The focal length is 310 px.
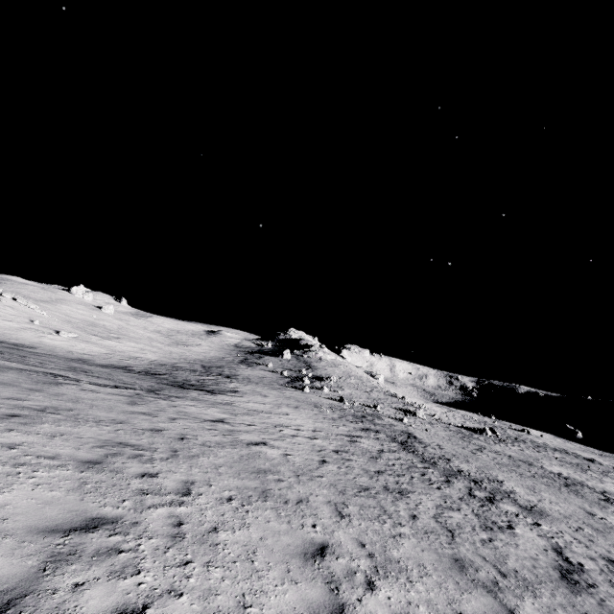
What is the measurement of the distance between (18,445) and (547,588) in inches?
507

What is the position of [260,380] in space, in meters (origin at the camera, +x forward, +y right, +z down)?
(52.69, -7.99, 12.60)

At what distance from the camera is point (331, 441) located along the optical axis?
18.5 metres

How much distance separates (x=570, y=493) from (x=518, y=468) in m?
5.46

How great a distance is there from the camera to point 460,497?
554 inches

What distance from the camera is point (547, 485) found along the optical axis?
894 inches

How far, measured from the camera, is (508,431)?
6600cm

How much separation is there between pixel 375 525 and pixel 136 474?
6.28m

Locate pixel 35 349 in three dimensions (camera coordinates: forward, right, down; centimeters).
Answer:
(2952, -2606, 410)

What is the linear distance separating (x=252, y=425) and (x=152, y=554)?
12.5 metres

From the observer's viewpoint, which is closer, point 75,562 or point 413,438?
point 75,562

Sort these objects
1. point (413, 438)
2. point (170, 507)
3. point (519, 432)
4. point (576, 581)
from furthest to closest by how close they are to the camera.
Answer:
point (519, 432) → point (413, 438) → point (576, 581) → point (170, 507)

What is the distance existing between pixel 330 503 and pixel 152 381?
811 inches

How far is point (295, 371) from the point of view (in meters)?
76.1

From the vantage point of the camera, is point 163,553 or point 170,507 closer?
point 163,553

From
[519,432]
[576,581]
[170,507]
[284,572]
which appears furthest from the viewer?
[519,432]

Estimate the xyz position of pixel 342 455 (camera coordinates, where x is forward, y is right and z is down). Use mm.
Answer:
(15898, 1863, 7676)

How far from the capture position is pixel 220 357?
7819 cm

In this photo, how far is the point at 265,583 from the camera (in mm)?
4730

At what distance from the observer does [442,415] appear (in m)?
62.6

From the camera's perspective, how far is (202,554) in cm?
495

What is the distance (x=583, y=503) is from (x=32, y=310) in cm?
6376

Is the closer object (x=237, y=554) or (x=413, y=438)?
(x=237, y=554)
